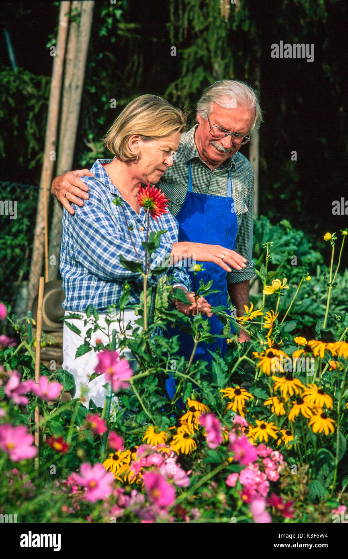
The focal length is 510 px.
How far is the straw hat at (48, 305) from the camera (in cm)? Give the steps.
Edge pixels: (49, 281), (48, 331)
Actual size: about 35.9 cm
Size in the image = sqrt((49 - 48)^2 + (331 - 281)^2) = 50 px
Distance = focal length * actual size / size in the image = 510 * 35.9 / 50 = 366.2 cm
